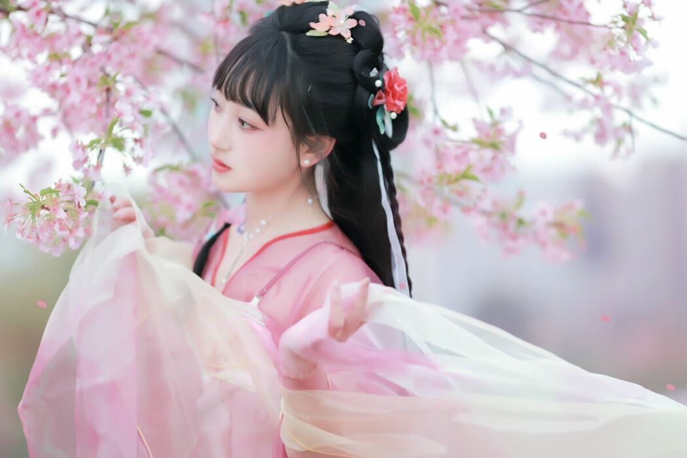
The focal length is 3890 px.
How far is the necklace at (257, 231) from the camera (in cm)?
508.0
